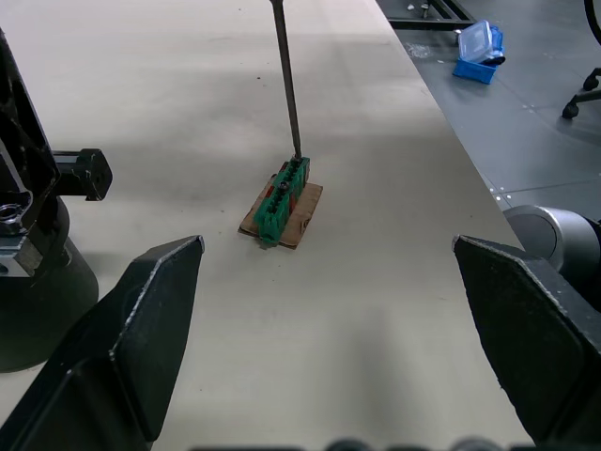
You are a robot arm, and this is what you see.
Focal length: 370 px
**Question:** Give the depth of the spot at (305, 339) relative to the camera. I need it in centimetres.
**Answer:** 13.3 cm

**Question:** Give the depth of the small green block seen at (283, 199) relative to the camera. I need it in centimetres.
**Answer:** 16.1 cm

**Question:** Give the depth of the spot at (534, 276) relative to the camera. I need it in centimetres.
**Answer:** 7.0 cm

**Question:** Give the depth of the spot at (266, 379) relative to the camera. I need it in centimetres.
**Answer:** 12.3 cm

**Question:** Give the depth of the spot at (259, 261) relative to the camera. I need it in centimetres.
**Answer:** 15.6 cm

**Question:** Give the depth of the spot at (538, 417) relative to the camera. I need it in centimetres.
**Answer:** 6.8 cm

